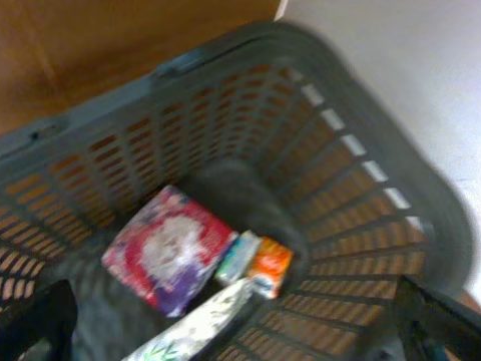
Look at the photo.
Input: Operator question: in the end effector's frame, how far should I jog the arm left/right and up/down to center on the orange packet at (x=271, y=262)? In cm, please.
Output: 4.8 cm to the right, 23.7 cm down
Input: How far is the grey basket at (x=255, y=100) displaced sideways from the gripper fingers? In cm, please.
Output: 2.1 cm to the right
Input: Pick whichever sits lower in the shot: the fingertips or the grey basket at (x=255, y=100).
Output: The fingertips
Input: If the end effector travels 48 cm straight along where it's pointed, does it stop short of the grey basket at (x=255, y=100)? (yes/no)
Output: No
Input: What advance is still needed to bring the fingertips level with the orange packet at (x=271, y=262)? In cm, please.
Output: 29.7 cm
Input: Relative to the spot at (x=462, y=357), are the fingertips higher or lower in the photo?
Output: Higher
